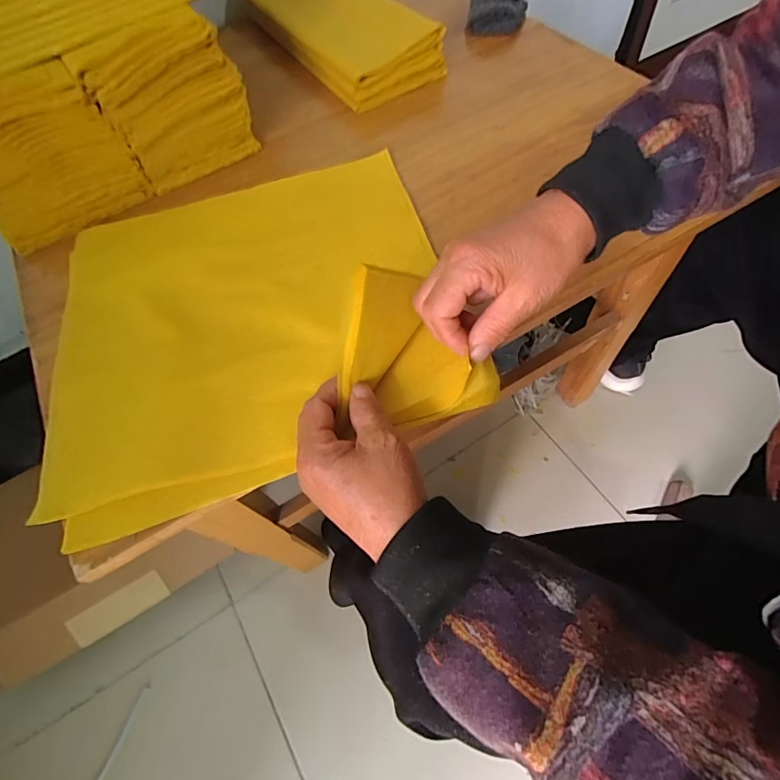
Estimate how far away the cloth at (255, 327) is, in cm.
34.1
